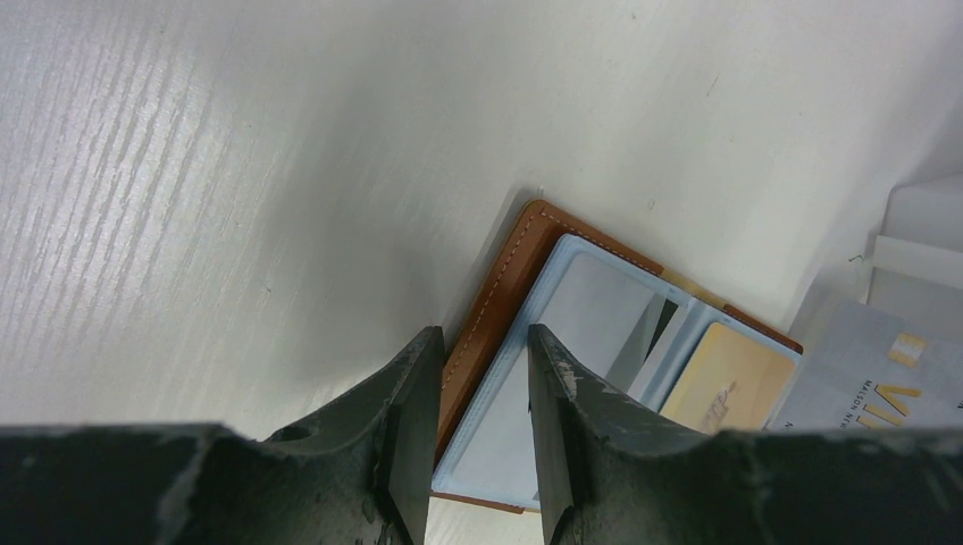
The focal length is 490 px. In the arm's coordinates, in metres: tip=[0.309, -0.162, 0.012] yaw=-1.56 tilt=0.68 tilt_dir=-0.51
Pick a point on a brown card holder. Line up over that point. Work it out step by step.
Brown card holder: at (546, 221)
Spot straight below the gripper: (482, 335)
Gap right in the image ≈ 0.020 m
Gap up in the image ≈ 0.034 m
Image right, in the arm's axes = (cos(yaw), sin(yaw)) = (cos(-1.56), sin(-1.56)) = (0.011, -1.000)
Image up, in the arm's axes = (-sin(yaw), cos(yaw)) = (1.000, 0.011)
Move = gap right * image right + gap up * image up = 0.020 * (0.011, -1.000) + 0.034 * (1.000, 0.011) = (0.034, -0.020) m
Goal = tip + move = (0.309, -0.162) + (0.034, -0.020) = (0.343, -0.182) m
Distance to move = sqrt(0.034^2 + (-0.020)^2) = 0.039 m
Lined up to begin with (within 0.02 m)? 0.039 >= 0.02, so no
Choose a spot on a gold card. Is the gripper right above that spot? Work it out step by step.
Gold card: at (737, 374)
Spot straight below the gripper: (482, 335)
Gap right in the image ≈ 0.100 m
Gap up in the image ≈ -0.030 m
Image right, in the arm's axes = (cos(yaw), sin(yaw)) = (cos(-1.56), sin(-1.56)) = (0.011, -1.000)
Image up, in the arm's axes = (-sin(yaw), cos(yaw)) = (1.000, 0.011)
Move = gap right * image right + gap up * image up = 0.100 * (0.011, -1.000) + (-0.030) * (1.000, 0.011) = (-0.029, -0.100) m
Goal = tip + move = (0.309, -0.162) + (-0.029, -0.100) = (0.280, -0.262) m
Distance to move = sqrt((-0.029)^2 + (-0.100)^2) = 0.104 m
Lined up (within 0.02 m)? 0.104 >= 0.02, so no
